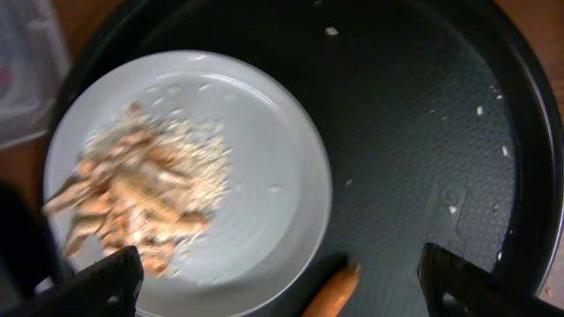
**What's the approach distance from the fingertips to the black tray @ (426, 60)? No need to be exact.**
14 centimeters

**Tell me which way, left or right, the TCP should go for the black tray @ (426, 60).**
Right

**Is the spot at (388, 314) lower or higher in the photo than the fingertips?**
Lower

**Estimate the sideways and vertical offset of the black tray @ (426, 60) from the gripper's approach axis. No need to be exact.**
10 centimeters right and 5 centimeters up

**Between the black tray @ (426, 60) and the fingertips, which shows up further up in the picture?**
The black tray @ (426, 60)

